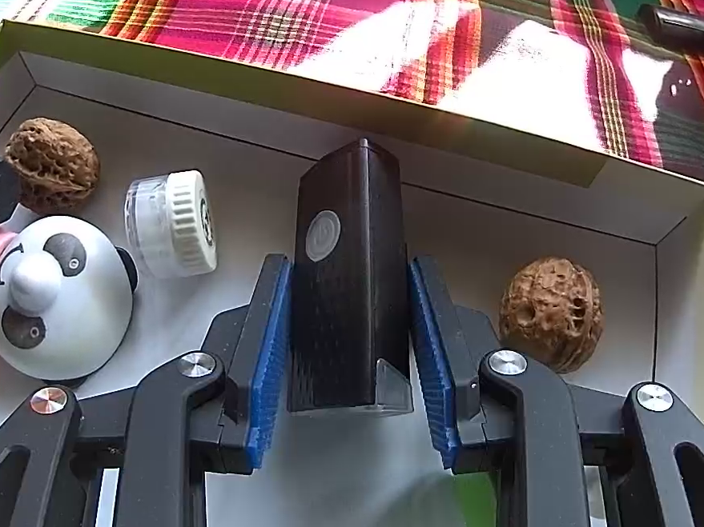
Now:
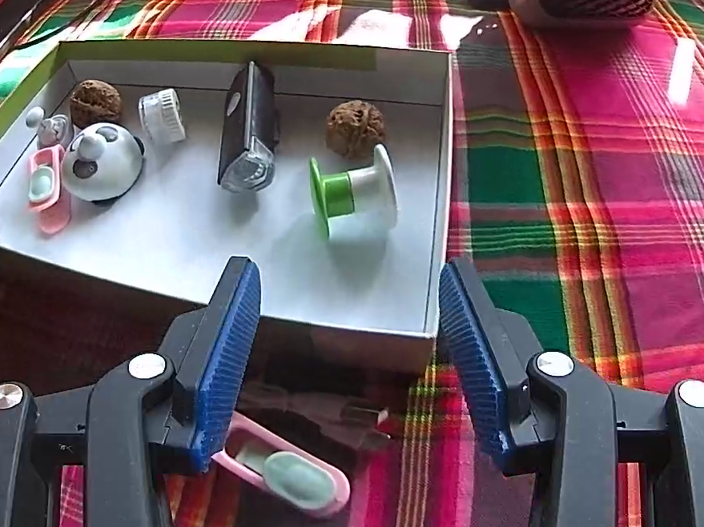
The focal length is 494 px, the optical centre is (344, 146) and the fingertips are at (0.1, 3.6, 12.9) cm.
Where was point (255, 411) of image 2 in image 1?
out of view
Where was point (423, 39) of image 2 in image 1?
[607, 92]
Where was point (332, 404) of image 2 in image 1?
out of view
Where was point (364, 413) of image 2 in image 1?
out of view
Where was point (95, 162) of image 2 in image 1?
[42, 320]
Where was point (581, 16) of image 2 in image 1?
out of view
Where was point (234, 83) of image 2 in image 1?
[323, 170]
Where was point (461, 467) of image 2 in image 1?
out of view
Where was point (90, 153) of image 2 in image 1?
[31, 303]
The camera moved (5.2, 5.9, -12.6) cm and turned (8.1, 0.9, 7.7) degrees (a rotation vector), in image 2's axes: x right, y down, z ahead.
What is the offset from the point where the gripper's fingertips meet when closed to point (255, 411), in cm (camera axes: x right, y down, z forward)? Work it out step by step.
In image 1: out of view, so can't triangulate
Depth ≈ 15.3 cm
Right of the camera ≈ -3.1 cm
Down from the camera ≈ 9.3 cm
From the fingertips = (right, down, depth) - fingertips = (-3.1, 9.3, 15.3) - (0.1, 3.6, 12.9) = (-3.2, 5.7, 2.4) cm
Between the fingers? no
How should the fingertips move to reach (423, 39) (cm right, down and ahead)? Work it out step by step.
In image 1: (607, 92)
Lens distortion: too large to triangulate
Depth ≈ 31.0 cm
Right of the camera ≈ 5.0 cm
Down from the camera ≈ -6.9 cm
From the fingertips = (right, down, depth) - fingertips = (5.0, -6.9, 31.0) - (0.1, 3.6, 12.9) = (4.9, -10.5, 18.1) cm
Between the fingers? no
